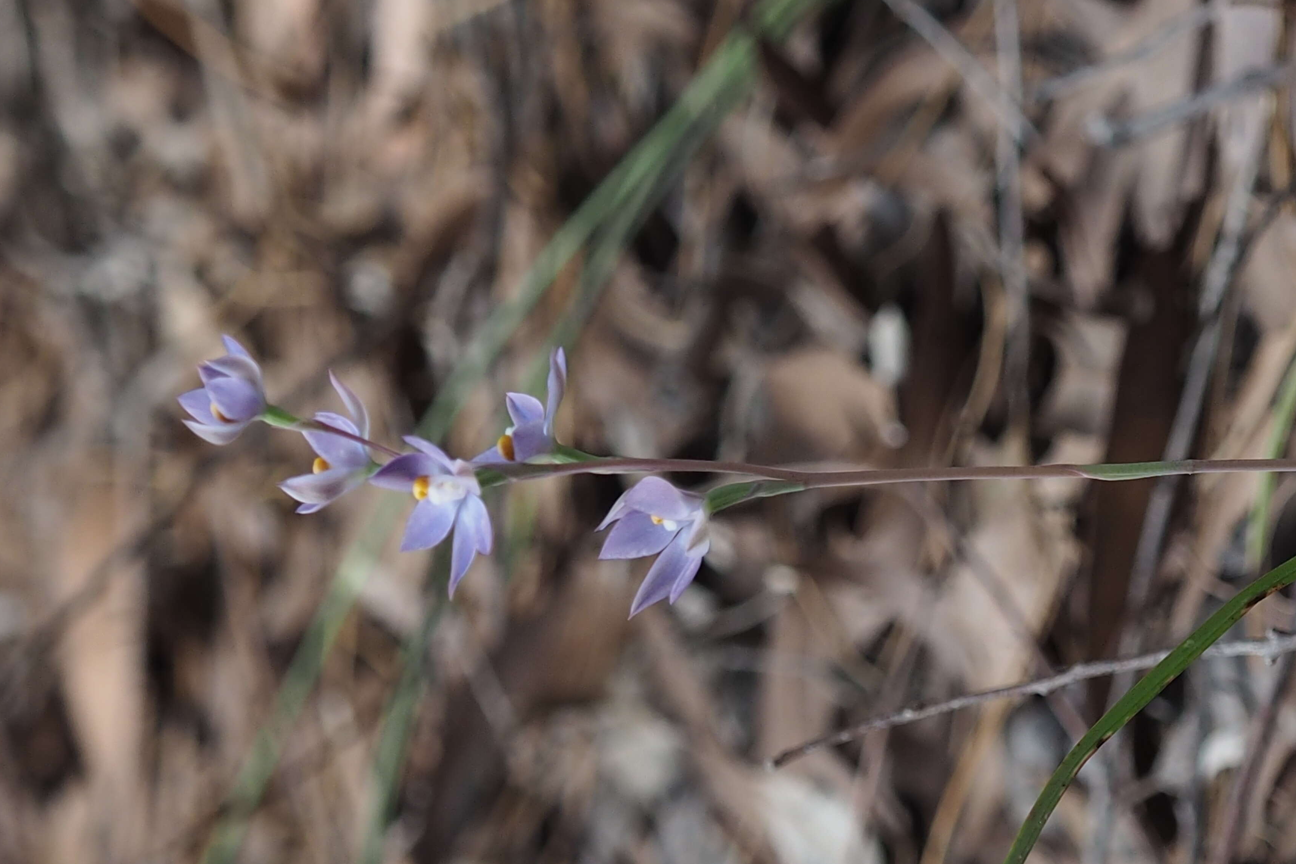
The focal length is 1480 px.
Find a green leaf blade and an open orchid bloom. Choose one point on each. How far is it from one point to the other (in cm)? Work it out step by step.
Green leaf blade: pixel (1183, 661), depth ~ 23.5 cm
Open orchid bloom: pixel (440, 504), depth ~ 24.3 cm
Offset in the image plane ~ 12.2 cm
Depth offset = 24.3 - 23.5 = 0.8 cm
Distance = sqrt(offset in the image plane**2 + depth offset**2) = sqrt(12.2**2 + 0.8**2) = 12.2 cm
